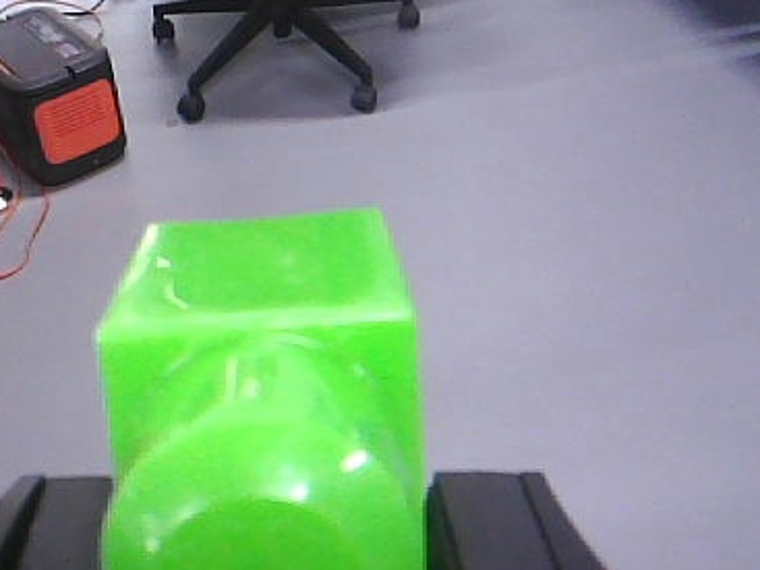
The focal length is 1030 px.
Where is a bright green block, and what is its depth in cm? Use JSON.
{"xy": [268, 539], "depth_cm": 8.6}
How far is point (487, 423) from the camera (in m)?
1.524
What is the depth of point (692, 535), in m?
1.356
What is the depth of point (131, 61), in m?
2.451
